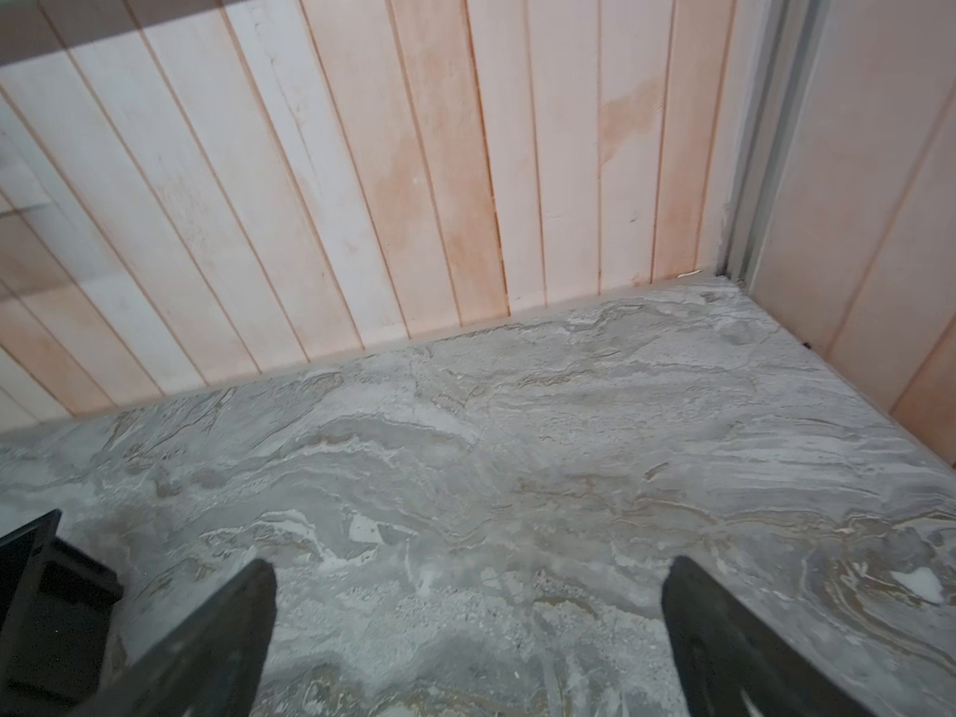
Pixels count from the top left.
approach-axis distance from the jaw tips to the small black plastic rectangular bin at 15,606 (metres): 0.094
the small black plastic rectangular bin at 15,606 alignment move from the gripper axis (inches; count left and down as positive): 11.5, 6.2
